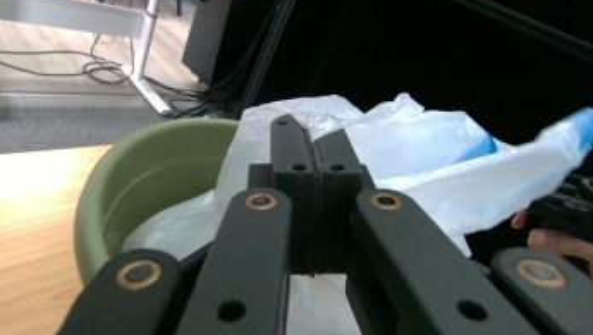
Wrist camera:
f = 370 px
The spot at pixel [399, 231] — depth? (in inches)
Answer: 2.7 inches
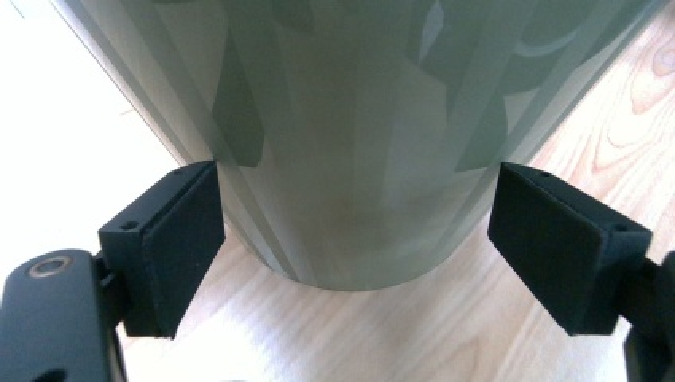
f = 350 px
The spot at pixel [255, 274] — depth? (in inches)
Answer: 7.3 inches
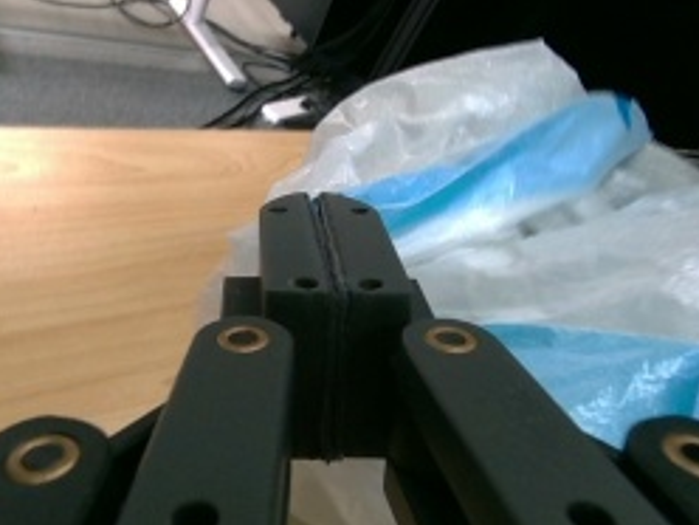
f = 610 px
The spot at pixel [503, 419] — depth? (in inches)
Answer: 2.6 inches
